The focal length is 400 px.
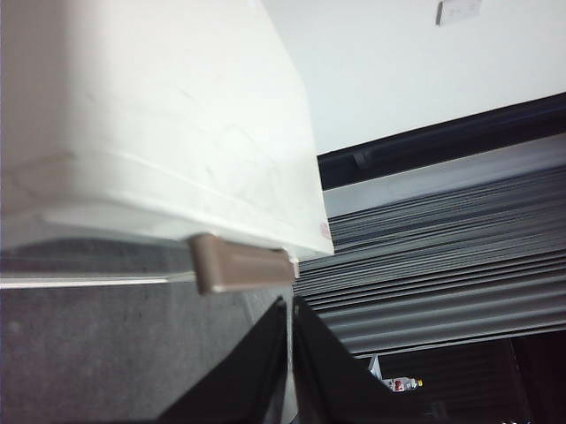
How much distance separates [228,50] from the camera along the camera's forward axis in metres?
0.22

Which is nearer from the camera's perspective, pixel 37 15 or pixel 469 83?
pixel 37 15

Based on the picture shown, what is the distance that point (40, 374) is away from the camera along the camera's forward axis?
29.9 cm

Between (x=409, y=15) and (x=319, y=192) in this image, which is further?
(x=409, y=15)

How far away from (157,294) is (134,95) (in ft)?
1.25

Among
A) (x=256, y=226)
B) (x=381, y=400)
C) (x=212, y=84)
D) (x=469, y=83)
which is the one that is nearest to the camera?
(x=381, y=400)

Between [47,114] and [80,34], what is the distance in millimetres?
24

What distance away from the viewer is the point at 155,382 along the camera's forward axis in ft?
1.40

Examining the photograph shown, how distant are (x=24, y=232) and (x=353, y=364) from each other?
0.383ft

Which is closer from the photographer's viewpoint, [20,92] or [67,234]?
[20,92]

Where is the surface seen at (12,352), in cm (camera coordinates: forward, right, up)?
(28.2, -19.5, -9.8)

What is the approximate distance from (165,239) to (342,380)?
0.13 meters

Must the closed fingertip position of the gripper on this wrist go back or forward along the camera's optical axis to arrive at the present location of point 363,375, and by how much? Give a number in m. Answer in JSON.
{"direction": "back", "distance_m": 0.046}

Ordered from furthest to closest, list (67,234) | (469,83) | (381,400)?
1. (469,83)
2. (67,234)
3. (381,400)

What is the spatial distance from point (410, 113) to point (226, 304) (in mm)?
704

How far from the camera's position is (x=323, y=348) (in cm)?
8.7

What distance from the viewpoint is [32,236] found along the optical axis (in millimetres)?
143

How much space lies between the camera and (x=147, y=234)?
6.50 inches

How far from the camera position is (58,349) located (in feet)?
1.05

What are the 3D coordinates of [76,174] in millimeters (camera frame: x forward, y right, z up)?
(102, -54, 10)

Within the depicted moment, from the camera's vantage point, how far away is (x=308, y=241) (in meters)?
0.32

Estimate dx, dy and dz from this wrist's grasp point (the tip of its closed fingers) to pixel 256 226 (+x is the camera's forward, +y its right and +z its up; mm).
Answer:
(84, -18, 22)

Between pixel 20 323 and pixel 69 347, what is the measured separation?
50mm

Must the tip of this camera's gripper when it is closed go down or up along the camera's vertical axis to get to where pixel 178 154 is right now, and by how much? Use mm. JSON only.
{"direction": "up", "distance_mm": 50}

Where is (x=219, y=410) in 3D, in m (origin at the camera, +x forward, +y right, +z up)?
(0.068, -0.012, -0.033)

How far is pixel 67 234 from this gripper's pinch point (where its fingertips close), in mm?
87

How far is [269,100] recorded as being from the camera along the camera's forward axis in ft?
0.95
